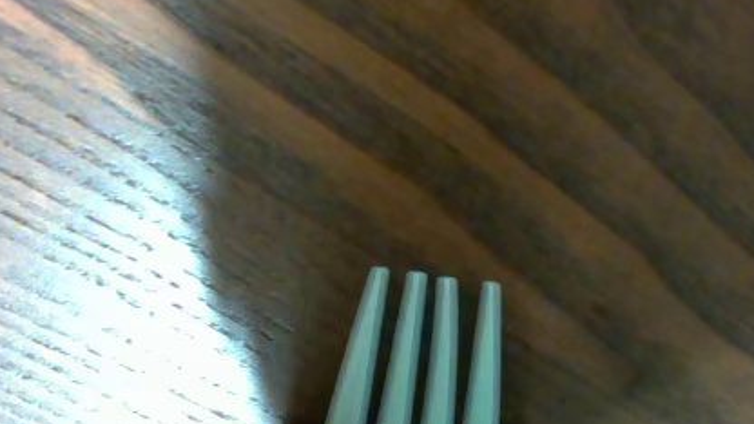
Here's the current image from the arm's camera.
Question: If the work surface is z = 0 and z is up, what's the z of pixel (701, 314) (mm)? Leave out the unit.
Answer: 0

